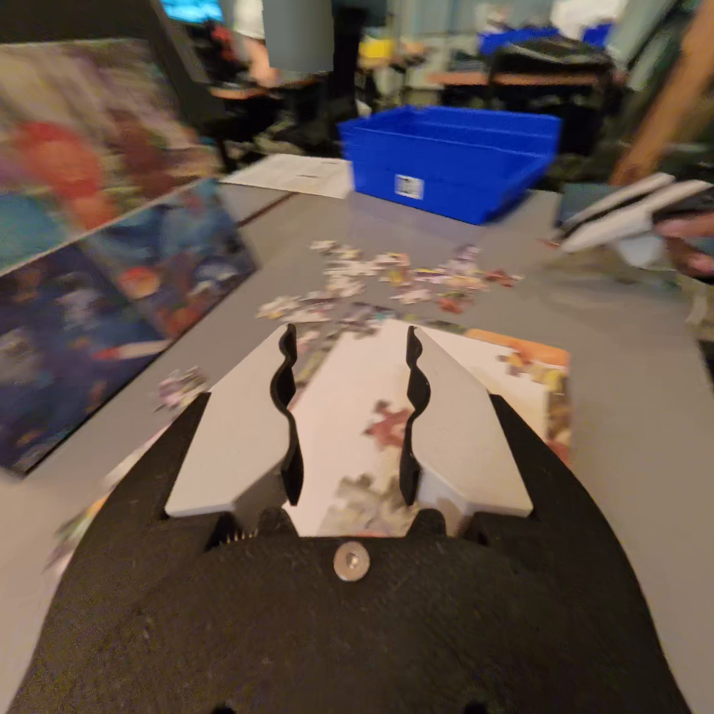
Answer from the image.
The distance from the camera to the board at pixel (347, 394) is 255 millimetres.
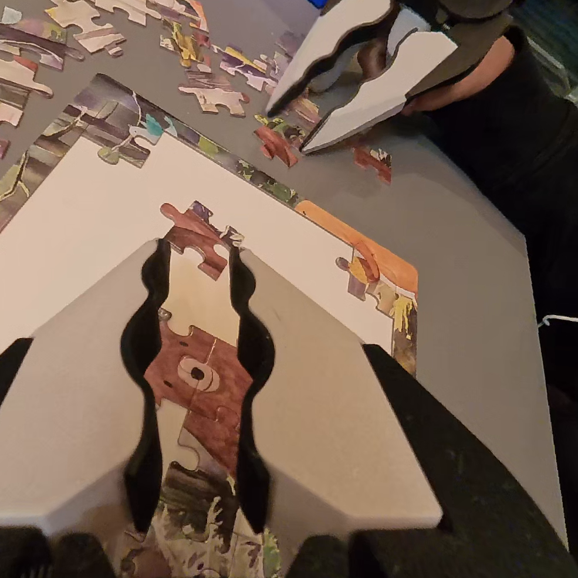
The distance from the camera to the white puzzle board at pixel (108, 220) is 195 millimetres.
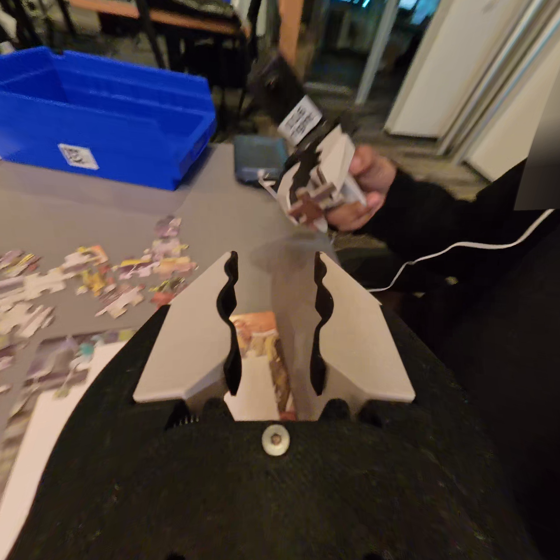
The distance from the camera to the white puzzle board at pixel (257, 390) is 215 millimetres.
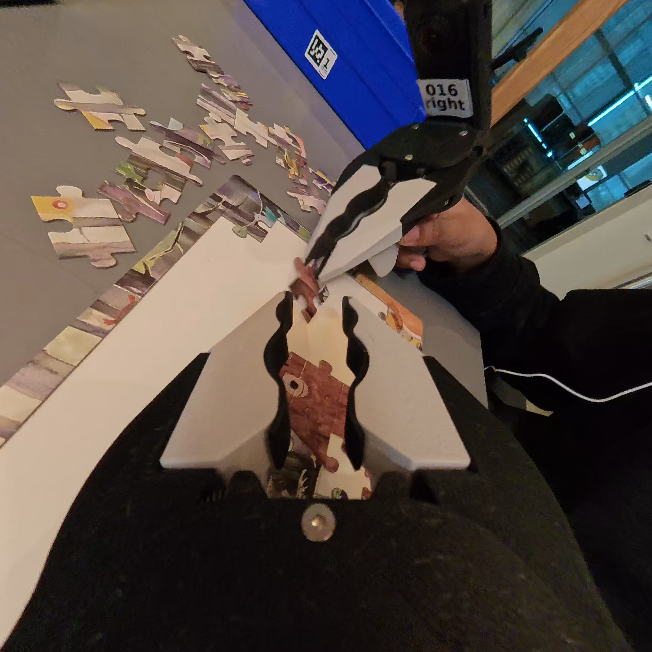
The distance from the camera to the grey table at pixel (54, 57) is 172 millimetres.
